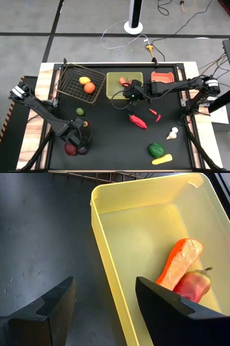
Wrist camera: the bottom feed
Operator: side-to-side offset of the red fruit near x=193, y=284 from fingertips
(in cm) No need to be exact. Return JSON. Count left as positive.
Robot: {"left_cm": -13}
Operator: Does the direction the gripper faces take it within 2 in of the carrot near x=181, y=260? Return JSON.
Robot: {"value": false}
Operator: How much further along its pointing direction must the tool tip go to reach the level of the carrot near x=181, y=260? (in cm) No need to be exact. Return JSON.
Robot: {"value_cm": 12}
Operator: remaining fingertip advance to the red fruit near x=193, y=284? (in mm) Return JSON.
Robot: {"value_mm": 99}
